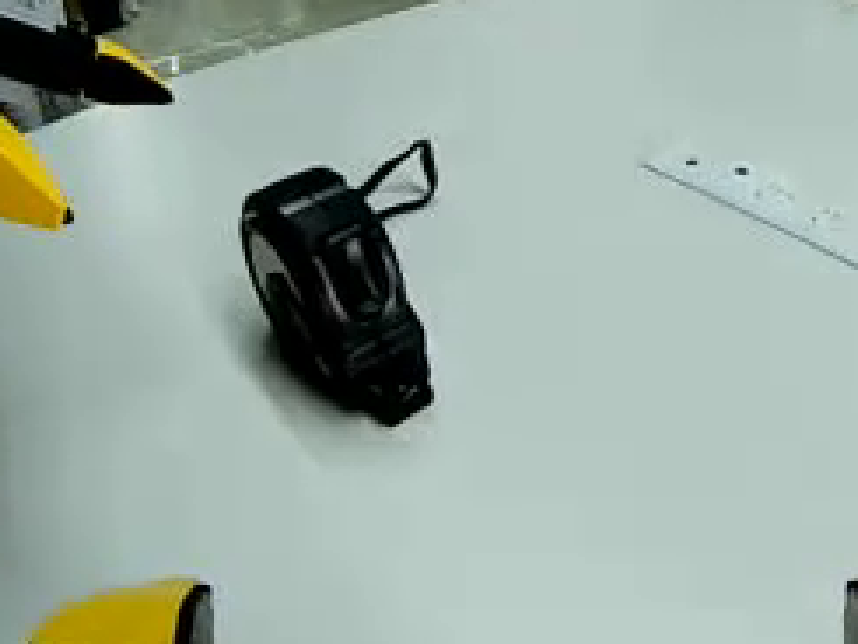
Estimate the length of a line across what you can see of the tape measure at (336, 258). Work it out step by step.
Physical span ≈ 9.6 cm
Opposite edges: (334, 399), (338, 172)
Span in pixels = √((338 - 334)² + (399 - 172)²) = 227 px
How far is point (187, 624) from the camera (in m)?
0.082
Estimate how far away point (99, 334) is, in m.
0.342
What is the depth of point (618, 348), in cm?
33.6
